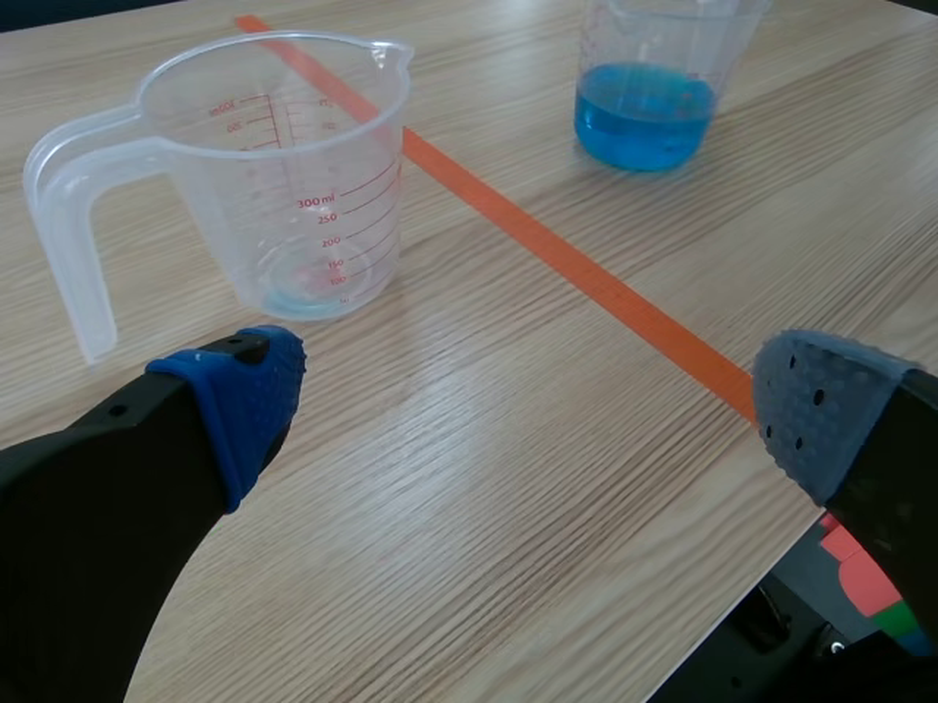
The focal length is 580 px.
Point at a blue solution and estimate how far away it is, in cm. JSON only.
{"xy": [642, 117], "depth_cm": 30.5}
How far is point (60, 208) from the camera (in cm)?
17.9
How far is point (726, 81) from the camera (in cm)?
29.9
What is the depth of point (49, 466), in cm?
6.0
